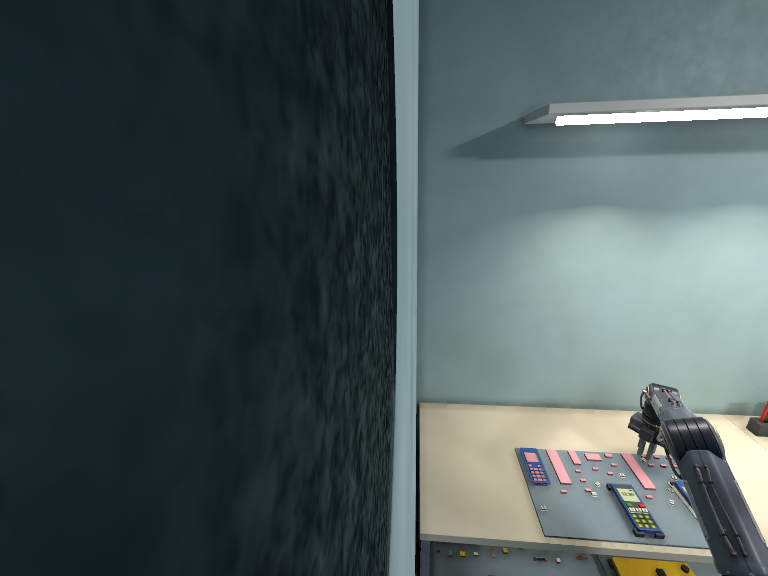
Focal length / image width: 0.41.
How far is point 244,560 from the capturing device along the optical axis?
200 mm

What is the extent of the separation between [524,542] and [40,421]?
1.13m

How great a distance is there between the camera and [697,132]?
1007 millimetres

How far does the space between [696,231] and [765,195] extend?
20.2 cm

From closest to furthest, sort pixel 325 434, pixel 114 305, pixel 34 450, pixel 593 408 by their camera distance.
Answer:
pixel 34 450
pixel 114 305
pixel 325 434
pixel 593 408

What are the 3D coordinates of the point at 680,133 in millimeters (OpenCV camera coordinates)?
(893, -465, 1012)

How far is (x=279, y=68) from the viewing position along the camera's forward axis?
0.804ft

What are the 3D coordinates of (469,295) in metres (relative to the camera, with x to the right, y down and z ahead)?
(0.318, 0.028, 1.250)

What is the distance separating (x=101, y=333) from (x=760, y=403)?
6.495 feet

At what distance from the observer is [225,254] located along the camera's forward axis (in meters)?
0.18

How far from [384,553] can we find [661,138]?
1573mm

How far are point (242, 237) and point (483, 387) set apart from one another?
1354mm

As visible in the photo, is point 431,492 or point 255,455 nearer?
point 255,455

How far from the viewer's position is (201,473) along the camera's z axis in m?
0.16

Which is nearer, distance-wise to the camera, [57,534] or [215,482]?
[57,534]

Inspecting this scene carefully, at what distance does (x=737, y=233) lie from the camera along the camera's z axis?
1.09 meters

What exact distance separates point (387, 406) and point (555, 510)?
1.871 feet

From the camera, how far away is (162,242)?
13.4 centimetres

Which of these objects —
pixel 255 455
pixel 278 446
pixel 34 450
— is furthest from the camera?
pixel 278 446

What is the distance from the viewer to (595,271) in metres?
1.18

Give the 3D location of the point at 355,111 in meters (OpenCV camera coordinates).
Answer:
(-0.046, -0.285, 0.542)

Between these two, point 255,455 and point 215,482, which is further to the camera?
point 255,455

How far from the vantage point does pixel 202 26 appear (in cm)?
15.8
